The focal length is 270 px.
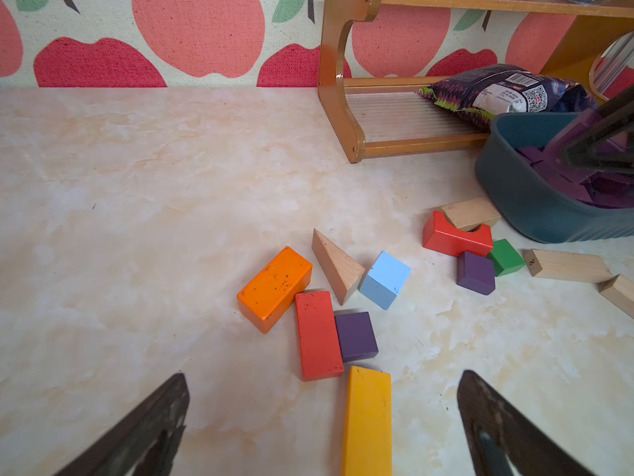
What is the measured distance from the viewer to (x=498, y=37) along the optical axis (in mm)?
519

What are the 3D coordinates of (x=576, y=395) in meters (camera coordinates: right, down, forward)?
(0.205, 0.116, 0.211)

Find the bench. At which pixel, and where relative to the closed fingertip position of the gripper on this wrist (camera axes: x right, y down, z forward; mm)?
(108,206), offset (-215, -79, 179)

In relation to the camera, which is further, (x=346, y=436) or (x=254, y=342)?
(x=254, y=342)

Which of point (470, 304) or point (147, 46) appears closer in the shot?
point (470, 304)

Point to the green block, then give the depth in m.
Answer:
[505, 258], 0.263 m

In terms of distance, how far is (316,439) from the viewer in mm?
180

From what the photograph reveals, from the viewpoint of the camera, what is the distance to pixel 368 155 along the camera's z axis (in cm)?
34.2

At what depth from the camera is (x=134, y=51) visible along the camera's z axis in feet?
1.355

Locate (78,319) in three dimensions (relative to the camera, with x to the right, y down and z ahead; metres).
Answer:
(-0.185, 0.059, 0.210)

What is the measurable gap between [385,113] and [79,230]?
0.426 m

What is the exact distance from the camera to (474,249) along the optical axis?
260 mm

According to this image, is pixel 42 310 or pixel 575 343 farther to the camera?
pixel 575 343

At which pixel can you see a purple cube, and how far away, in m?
[355,336], 0.208 m

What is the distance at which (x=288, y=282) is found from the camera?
212 mm

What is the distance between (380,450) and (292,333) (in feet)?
0.307

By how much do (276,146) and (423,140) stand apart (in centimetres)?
19.9

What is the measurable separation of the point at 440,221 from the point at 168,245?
10.53 inches

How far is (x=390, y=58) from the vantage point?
506mm

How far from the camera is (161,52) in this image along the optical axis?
421mm
